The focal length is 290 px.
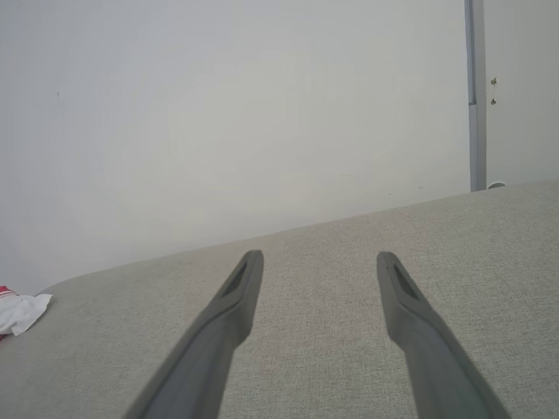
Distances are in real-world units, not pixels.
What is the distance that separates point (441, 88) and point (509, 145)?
0.743ft

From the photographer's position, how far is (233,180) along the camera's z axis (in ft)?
2.08

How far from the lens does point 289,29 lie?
19.23 inches

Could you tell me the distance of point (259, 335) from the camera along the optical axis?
11.55 inches

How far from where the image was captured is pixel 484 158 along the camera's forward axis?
563 mm

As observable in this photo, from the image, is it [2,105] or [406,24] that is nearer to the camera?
[406,24]

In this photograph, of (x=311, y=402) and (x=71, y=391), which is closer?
(x=311, y=402)

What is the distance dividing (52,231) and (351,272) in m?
0.79

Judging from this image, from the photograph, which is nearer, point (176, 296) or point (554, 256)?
point (554, 256)

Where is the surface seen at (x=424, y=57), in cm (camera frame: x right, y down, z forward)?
(25.0, -26.5, 47.0)

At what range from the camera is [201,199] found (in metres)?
0.67

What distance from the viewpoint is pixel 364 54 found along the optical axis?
0.48m

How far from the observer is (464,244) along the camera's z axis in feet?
0.99

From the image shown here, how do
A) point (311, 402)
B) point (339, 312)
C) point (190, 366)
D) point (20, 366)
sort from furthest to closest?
point (20, 366) > point (339, 312) > point (311, 402) > point (190, 366)

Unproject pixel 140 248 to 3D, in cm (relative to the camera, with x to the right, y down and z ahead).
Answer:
(-33.8, 9.5, 75.8)

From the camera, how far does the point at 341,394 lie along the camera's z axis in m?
0.22

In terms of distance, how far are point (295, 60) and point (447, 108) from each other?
0.954ft

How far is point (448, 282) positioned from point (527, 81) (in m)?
0.51

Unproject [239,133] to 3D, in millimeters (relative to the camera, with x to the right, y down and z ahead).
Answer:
(-77, -150, 586)

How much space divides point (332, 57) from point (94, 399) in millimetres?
563

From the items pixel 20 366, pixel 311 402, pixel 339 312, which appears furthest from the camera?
pixel 20 366

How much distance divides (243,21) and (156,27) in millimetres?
154

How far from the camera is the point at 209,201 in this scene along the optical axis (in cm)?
66.7
